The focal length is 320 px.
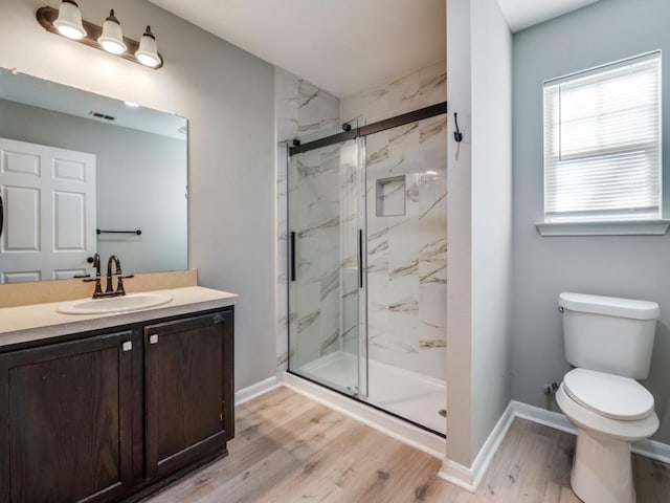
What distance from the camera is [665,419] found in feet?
5.72

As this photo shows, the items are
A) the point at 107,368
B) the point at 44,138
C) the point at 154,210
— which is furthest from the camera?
the point at 154,210

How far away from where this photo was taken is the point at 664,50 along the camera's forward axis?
169 cm

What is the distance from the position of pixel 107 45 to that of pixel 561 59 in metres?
2.62

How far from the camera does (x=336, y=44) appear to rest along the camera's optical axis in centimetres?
226

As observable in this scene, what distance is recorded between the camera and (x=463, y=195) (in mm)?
1523

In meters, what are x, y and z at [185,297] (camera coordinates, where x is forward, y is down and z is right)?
(1.75, 0.25, -0.82)

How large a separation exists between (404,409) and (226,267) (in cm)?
160

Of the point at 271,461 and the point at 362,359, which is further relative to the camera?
the point at 362,359

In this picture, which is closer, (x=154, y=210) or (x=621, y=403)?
(x=621, y=403)

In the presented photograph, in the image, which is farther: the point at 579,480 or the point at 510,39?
the point at 510,39

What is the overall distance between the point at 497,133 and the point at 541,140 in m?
0.44

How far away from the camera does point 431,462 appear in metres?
1.71

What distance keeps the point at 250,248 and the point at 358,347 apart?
43.8 inches

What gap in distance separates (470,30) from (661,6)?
3.76 ft

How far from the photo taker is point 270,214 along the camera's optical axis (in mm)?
2566

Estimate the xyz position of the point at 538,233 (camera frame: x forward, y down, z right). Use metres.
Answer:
(2.10, -0.12, 1.34)

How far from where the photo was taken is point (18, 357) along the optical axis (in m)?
1.11

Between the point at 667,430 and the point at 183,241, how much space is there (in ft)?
9.78

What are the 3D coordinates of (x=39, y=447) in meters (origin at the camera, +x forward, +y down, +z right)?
(1.16, 0.71, -1.08)

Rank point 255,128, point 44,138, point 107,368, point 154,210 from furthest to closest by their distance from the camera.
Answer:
1. point 255,128
2. point 154,210
3. point 44,138
4. point 107,368

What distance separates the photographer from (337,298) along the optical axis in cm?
271

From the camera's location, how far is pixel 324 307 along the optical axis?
2785 millimetres
